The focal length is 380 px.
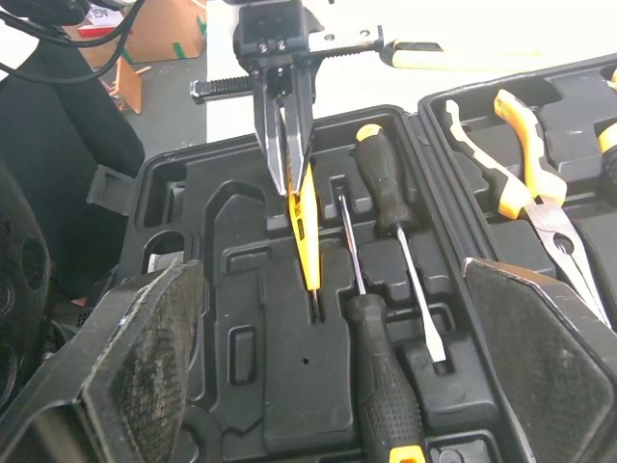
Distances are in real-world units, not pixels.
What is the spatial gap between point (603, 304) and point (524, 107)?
0.417 feet

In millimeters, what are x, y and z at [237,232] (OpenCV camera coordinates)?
(-44, 0, 232)

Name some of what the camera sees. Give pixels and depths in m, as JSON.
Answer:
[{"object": "yellow tester", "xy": [307, 231], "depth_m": 0.208}]

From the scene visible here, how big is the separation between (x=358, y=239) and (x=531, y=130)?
12.1cm

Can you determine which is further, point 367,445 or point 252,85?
point 252,85

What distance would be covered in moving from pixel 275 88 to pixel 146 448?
0.20 m

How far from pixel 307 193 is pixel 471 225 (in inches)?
3.54

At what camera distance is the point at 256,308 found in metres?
0.20

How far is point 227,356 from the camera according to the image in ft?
0.61

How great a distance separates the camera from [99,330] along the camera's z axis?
6.3cm

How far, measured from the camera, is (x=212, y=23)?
0.42m

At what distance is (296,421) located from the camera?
0.16 meters

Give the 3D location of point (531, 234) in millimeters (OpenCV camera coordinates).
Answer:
(111, 1, 185)

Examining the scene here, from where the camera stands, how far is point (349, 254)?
0.20 metres

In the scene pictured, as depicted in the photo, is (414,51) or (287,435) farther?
(414,51)

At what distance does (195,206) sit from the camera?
0.24 m

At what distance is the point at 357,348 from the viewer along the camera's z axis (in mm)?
172

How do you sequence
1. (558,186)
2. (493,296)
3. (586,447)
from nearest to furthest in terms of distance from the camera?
(586,447), (493,296), (558,186)
